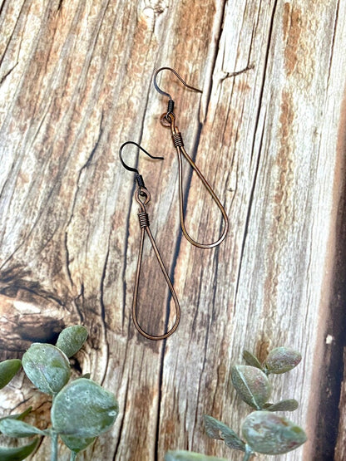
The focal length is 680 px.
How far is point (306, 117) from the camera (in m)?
0.245
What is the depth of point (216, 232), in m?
0.231
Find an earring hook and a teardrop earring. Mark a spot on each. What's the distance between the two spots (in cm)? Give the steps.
Earring hook: at (177, 76), depth ≈ 24.7 cm
Teardrop earring: at (144, 228), depth ≈ 22.7 cm
Difference across the image ≈ 5.6 cm
Depth difference = 24.7 − 22.7 = 2.0 cm
Straight-line distance = √(difference across the image² + depth difference²) = √(5.6² + 2.0²) = 5.9 cm
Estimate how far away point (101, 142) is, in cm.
23.8
